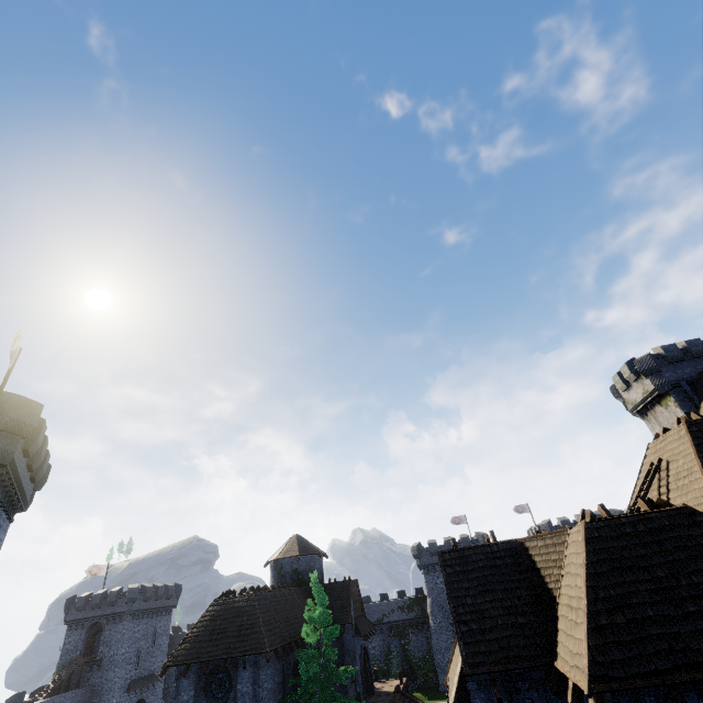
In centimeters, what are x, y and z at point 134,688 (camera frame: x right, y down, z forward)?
(-2912, 4520, 4719)

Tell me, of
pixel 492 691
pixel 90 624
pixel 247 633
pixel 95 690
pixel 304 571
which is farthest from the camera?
pixel 90 624

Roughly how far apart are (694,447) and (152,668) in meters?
70.8

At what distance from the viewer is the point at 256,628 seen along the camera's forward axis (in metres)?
22.8

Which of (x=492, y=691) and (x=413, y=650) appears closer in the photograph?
(x=492, y=691)

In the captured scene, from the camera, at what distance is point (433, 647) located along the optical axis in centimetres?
4875

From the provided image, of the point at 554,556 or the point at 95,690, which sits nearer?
the point at 554,556

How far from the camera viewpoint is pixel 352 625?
3122 centimetres

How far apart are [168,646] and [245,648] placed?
52.3 m

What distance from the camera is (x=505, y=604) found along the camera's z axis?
11.5m

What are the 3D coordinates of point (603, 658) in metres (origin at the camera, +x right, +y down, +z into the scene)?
(5.68, 6.91, 7.91)

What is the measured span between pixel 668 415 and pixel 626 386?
4560 mm

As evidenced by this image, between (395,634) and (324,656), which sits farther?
(395,634)

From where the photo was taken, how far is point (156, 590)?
5441 centimetres

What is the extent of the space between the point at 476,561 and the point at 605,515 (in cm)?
472

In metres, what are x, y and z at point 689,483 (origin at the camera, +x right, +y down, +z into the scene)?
(12.18, 4.77, 12.67)

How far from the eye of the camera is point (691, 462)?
12.9 meters

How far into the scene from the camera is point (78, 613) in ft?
166

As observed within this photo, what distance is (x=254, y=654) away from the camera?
21.5 meters

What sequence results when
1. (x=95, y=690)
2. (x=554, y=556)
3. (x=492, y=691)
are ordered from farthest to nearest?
1. (x=95, y=690)
2. (x=554, y=556)
3. (x=492, y=691)

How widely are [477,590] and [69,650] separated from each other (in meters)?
65.8

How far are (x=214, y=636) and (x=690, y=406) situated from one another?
140ft

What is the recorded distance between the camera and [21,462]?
63.0 ft
